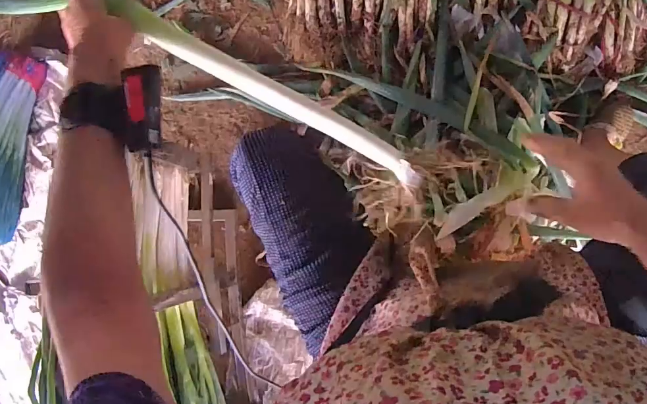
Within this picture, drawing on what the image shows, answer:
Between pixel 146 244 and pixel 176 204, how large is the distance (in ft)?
0.419

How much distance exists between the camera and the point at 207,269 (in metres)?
0.770

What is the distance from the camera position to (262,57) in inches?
38.11

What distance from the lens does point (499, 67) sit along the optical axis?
2.443 ft

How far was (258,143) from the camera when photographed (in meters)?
0.481

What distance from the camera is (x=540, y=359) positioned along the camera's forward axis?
7.68 inches

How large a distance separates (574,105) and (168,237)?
885mm

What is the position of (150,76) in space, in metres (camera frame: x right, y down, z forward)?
(-0.146, -0.096, 0.300)

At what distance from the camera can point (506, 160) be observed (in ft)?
2.219

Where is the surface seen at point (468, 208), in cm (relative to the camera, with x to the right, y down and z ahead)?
(25.1, 1.3, 67.6)

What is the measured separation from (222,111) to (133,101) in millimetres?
703

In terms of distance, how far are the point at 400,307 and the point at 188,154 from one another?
0.571m

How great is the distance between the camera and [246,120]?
3.218 ft

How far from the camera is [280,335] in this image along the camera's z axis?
916 mm

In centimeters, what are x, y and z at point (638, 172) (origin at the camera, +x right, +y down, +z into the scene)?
(49.0, -3.7, 49.5)

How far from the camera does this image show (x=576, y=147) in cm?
32.4
